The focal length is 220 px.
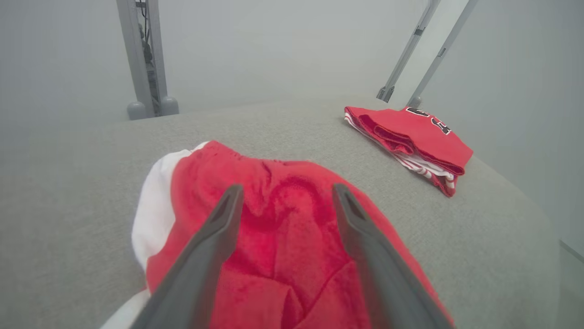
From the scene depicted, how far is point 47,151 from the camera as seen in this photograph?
210 millimetres

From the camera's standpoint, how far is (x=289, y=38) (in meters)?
0.642

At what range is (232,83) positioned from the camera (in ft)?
2.099

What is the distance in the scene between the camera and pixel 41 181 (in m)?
0.182

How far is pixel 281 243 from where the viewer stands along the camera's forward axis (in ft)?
0.351

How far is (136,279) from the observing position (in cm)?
14.4

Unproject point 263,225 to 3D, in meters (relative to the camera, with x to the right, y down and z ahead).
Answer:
(-0.014, 0.025, 0.114)

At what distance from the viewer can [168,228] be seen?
0.417ft

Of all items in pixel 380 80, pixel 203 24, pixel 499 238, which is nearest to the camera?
pixel 499 238

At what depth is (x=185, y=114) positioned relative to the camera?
310 millimetres

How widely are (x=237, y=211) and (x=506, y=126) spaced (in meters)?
1.064

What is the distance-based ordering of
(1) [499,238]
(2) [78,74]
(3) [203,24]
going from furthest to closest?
(3) [203,24], (2) [78,74], (1) [499,238]

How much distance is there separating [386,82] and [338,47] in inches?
16.09

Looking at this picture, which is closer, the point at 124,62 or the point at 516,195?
the point at 516,195

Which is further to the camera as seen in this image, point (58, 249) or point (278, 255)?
point (58, 249)

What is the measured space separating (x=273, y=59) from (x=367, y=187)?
1.800ft

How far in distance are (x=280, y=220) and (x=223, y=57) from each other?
1.946 feet

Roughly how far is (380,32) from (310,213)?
955 mm

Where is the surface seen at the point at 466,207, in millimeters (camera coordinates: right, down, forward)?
(236, 44, 296)

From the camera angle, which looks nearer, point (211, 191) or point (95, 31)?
point (211, 191)

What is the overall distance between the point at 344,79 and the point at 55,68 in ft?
2.763

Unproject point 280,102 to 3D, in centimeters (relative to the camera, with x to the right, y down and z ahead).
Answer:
(-1.9, -13.1, 40.8)

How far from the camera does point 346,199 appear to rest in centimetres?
9.3
